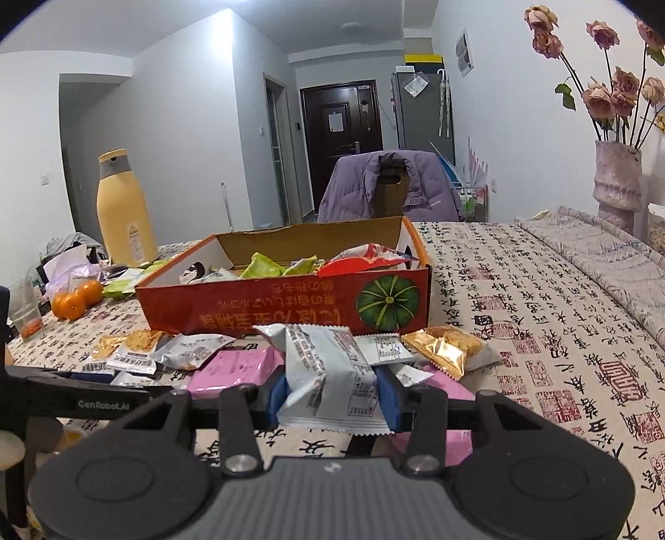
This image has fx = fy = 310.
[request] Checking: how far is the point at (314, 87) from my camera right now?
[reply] 3.961 m
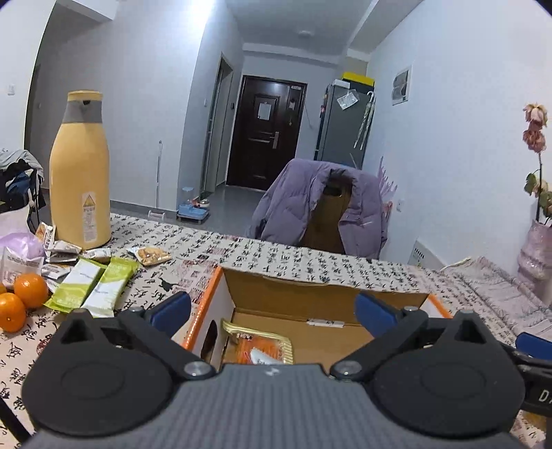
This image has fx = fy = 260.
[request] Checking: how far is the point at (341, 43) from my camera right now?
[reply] 3.040 m
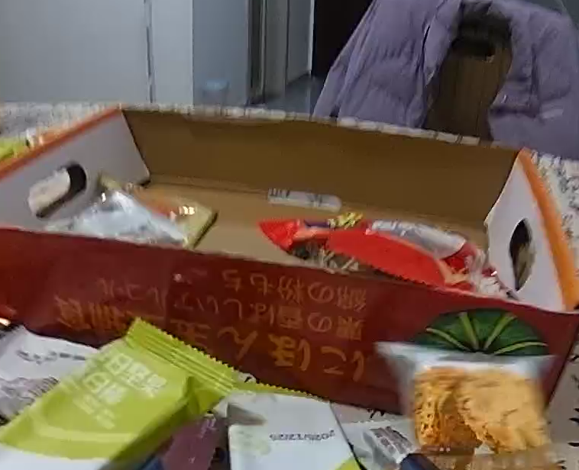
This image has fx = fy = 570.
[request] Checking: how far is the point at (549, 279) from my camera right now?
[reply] 0.246 m
